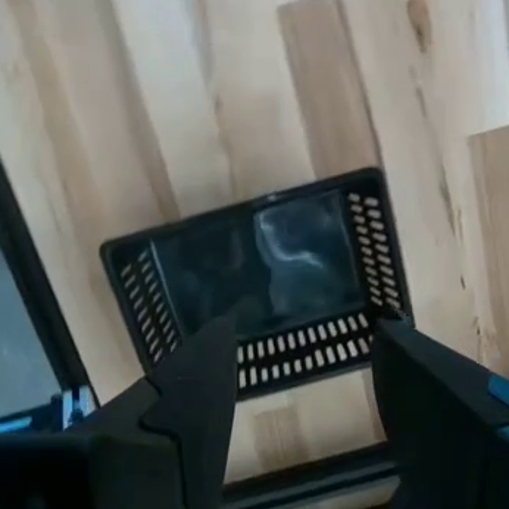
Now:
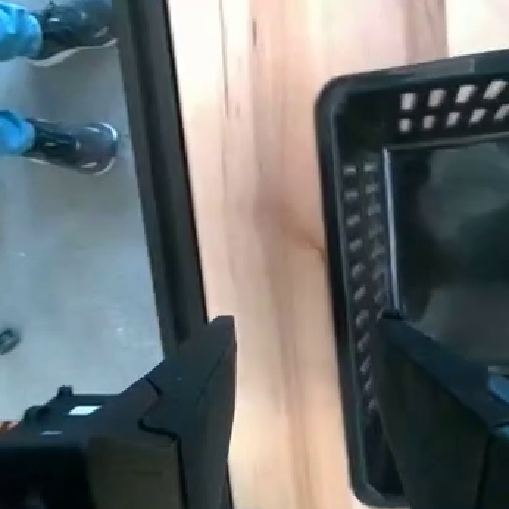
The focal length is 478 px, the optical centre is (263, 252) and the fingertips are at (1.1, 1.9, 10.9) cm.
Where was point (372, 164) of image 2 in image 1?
[145, 255]
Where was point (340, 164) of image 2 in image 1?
[117, 274]
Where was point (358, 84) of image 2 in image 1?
[120, 241]
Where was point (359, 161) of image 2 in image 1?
[134, 261]
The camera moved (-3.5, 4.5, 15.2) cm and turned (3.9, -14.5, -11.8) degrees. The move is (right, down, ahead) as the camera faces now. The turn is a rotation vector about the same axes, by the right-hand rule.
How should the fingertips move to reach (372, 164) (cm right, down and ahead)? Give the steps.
Match in image 1: (145, 255)
Lens distortion: small
Without the rotation = (145, 255) rotated by (-3.9, 14.5, 11.8) degrees = (266, 276)
Disparity in y = 276 − 164 = 112 px
Pixels from centre = 276 − 252 = 24 px
Depth = (focal length × move down − pixels from centre × move ahead) / disparity = (478 × 4.5 − 24 × 15.2) / 112 = (2151 − 364.8) / 112 = 1786.2 / 112 = 15.9 cm
Right of the camera = (x − centre x) × depth / focal length = (372 − 263) × 15.9 / 478 = 3.6 cm
Down from the camera = (y − centre y) × depth / focal length = (164 − 252) × 15.9 / 478 = -2.9 cm
Offset = (right, down, depth) − fingertips = (3.6, -2.9, 15.9) − (1.1, 1.9, 10.9) = (2.5, -4.8, 5.0) cm
Between the fingers? no
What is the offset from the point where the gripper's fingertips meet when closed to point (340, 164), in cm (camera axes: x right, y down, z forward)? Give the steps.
Match in image 1: (117, 274)
Lens distortion: small
Without the rotation = (117, 274) rotated by (-3.9, 14.5, 11.8) degrees = (237, 288)
Disparity in y = 288 − 164 = 124 px
Pixels from centre = 288 − 252 = 36 px
Depth = (focal length × move down − pixels from centre × move ahead) / disparity = (478 × 4.5 − 36 × 15.2) / 124 = (2151 − 547.2) / 124 = 1603.8 / 124 = 12.9 cm
Right of the camera = (x − centre x) × depth / focal length = (340 − 263) × 12.9 / 478 = 2.1 cm
Down from the camera = (y − centre y) × depth / focal length = (164 − 252) × 12.9 / 478 = -2.4 cm
Offset = (right, down, depth) − fingertips = (2.1, -2.4, 12.9) − (1.1, 1.9, 10.9) = (1.0, -4.3, 2.0) cm
Between the fingers? no
